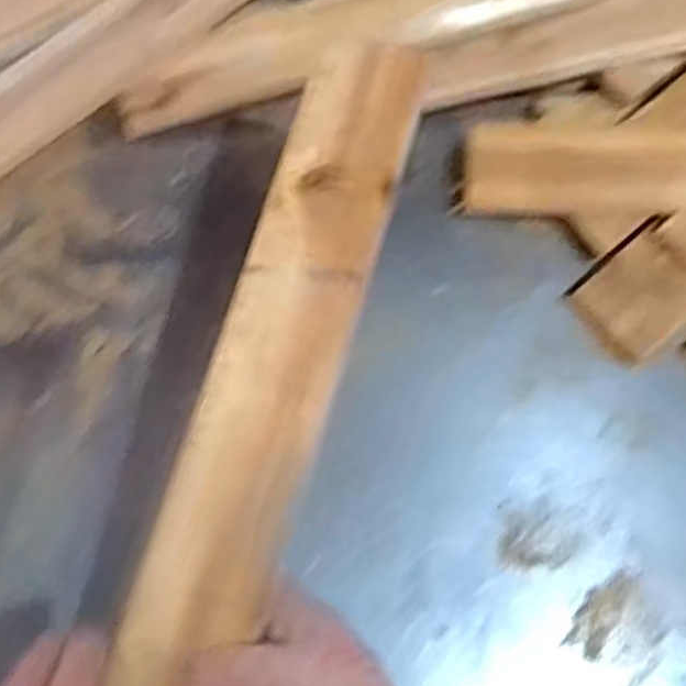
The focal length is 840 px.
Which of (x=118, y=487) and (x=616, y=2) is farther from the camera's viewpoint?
(x=616, y=2)

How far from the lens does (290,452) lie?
0.524m

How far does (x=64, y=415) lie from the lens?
0.677 m

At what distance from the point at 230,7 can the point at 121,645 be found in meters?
0.556

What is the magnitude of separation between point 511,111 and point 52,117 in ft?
1.410

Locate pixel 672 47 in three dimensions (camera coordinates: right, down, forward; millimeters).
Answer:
(304, -275, 762)

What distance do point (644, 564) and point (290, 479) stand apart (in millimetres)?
333

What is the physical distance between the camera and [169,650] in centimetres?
50.3

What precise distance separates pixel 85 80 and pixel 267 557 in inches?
18.60

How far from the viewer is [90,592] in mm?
642

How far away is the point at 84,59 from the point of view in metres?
0.748

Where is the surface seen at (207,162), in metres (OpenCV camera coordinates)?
(-0.125, -0.167, 0.755)

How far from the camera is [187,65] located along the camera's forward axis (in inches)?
29.63

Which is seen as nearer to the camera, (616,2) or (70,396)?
(70,396)

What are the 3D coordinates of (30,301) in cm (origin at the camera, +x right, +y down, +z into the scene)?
(-26.5, -3.7, 70.5)

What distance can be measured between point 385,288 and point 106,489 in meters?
0.279

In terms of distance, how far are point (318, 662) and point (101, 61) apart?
553mm

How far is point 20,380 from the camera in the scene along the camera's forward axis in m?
0.686

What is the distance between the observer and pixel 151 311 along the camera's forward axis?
71.2 centimetres

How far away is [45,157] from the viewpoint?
728mm
